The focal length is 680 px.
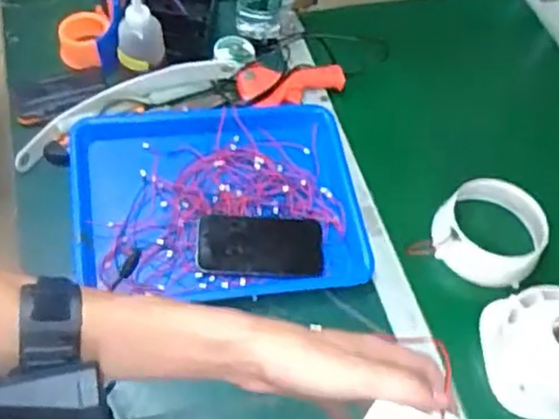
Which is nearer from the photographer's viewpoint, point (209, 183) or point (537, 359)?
point (537, 359)

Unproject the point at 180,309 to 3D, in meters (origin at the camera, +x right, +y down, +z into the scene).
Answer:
(-0.061, 0.062, 0.415)

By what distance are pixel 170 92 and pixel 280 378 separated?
1.912 ft

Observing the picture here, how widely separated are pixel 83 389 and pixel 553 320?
0.550m

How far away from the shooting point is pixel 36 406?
36.3 centimetres

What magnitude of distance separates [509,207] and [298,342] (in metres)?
0.520

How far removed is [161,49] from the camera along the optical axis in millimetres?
866

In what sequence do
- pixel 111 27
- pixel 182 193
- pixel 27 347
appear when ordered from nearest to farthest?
pixel 27 347
pixel 182 193
pixel 111 27

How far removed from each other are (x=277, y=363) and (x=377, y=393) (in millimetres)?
60

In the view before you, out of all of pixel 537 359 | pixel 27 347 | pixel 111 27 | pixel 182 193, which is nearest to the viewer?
pixel 27 347

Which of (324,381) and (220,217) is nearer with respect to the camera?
(324,381)

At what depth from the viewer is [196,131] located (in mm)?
838

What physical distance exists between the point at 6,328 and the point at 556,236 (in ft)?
2.843

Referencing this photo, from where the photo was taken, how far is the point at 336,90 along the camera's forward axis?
95.6cm

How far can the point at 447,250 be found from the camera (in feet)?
2.705

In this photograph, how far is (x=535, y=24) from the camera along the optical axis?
109.3 cm

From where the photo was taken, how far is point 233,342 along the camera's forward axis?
0.411 m

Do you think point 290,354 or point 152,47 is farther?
point 152,47

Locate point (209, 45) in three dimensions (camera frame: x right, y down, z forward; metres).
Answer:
(-0.097, -0.226, 0.929)

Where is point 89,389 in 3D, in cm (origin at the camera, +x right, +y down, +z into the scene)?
(-10.7, 10.1, 37.4)

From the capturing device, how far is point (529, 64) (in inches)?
42.20

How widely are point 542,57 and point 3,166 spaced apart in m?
1.468

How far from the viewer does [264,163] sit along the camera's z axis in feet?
2.790
